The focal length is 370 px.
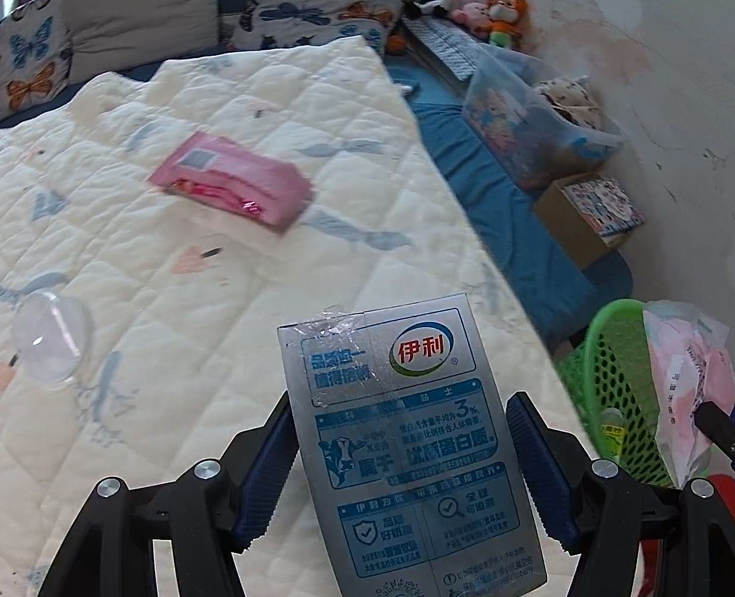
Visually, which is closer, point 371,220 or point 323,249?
point 323,249

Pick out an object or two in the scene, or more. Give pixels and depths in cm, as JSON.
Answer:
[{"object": "silver-blue rectangular milk carton", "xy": [409, 469], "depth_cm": 9.7}, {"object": "flat pink packet", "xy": [233, 180], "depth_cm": 24.8}]

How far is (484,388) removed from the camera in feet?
0.357

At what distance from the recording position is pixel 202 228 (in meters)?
0.256

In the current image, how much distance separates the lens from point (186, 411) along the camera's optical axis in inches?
7.47

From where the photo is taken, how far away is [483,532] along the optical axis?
0.295 ft

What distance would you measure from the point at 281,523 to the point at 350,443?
0.117 m

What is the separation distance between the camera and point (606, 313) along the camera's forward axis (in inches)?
13.79

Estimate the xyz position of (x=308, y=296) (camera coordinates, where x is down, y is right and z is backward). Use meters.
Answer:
(-0.001, -0.040, -0.247)

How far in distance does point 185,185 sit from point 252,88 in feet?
0.595

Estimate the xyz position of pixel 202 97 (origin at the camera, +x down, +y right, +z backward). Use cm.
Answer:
(-22.3, -18.9, -33.4)

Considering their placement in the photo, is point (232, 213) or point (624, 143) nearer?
point (232, 213)

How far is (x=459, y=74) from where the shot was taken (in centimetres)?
101.9

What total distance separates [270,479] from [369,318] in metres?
0.057

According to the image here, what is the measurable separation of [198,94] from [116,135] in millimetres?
104

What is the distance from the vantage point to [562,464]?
0.245 feet

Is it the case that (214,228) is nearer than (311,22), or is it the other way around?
(214,228)

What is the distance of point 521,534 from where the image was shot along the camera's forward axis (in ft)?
0.294
